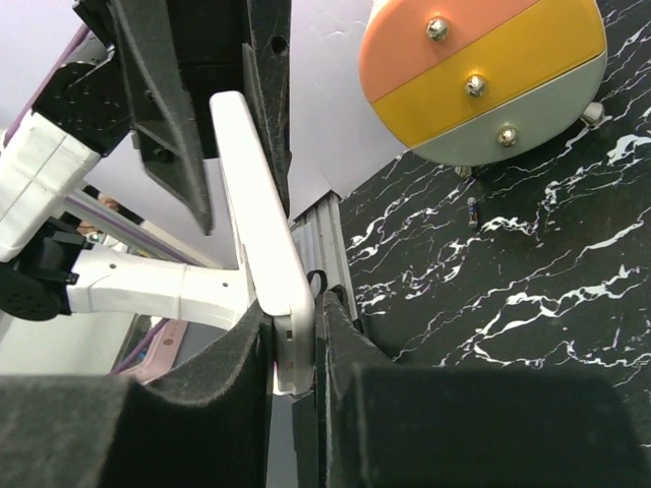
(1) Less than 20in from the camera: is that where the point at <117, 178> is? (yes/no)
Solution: no
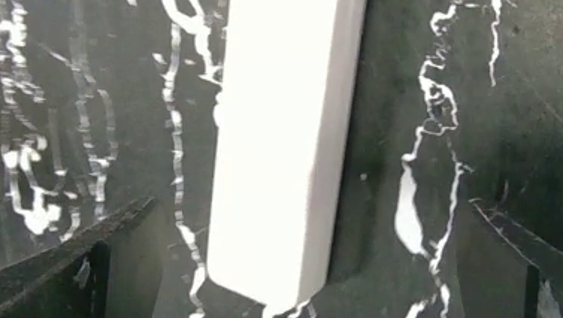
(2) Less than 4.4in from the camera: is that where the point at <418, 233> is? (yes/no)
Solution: no
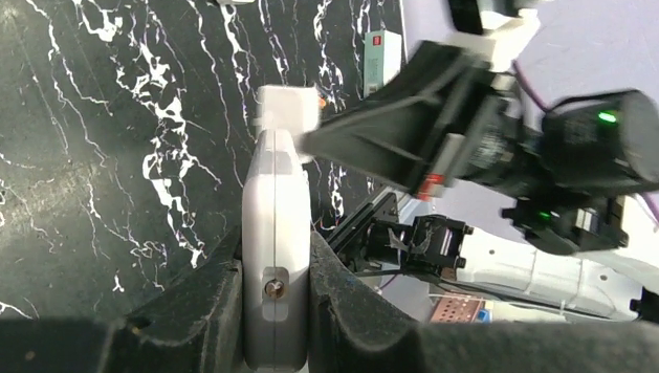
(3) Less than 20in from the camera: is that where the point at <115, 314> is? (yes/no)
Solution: yes
